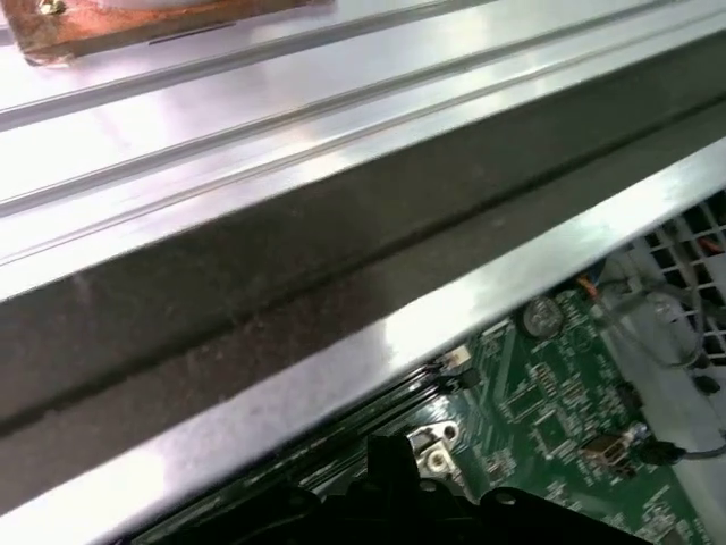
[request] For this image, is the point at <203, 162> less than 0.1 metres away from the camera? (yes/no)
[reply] no
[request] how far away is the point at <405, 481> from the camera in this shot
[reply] 11.4 centimetres.
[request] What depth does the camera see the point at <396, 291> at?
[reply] About 4.0 centimetres.
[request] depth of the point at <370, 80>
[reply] The depth is 24.6 centimetres.
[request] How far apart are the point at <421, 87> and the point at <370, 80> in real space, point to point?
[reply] The distance is about 3.0 centimetres.
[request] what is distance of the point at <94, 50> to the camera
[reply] Roughly 20.7 centimetres from the viewpoint.
